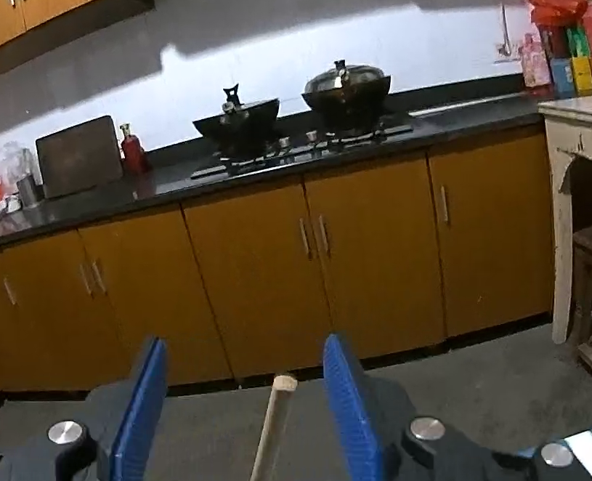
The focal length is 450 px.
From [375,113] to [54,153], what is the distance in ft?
4.712

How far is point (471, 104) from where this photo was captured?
1665mm

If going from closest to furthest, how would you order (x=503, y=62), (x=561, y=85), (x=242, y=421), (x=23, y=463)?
(x=23, y=463)
(x=242, y=421)
(x=561, y=85)
(x=503, y=62)

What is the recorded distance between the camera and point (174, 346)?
153.2cm

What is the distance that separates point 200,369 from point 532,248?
1242mm

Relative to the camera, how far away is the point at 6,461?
6.7 centimetres

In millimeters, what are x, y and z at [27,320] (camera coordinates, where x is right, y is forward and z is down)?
(-1053, 1526, 323)

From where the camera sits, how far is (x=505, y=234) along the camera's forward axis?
1.358 meters

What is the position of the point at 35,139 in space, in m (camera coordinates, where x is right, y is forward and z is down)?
(-1.253, 1.871, -0.490)

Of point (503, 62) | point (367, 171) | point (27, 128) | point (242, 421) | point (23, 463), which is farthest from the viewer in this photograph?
point (27, 128)

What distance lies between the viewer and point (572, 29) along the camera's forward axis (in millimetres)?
1484

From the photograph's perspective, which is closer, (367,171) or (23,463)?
(23,463)

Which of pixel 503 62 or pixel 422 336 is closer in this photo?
pixel 422 336

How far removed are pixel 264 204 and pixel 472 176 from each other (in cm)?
65.0

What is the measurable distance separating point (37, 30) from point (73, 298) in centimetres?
106.6

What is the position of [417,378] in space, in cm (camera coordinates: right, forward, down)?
(41.8, 143.6, 46.3)

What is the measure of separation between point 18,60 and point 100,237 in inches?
42.67

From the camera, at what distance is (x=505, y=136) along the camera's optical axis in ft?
4.105

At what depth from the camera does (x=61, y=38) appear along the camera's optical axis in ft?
5.343

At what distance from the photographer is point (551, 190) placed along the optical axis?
4.171ft

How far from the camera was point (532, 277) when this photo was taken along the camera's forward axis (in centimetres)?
141.1

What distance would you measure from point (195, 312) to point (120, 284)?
0.278 meters

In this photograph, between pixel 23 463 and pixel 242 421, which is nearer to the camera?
pixel 23 463
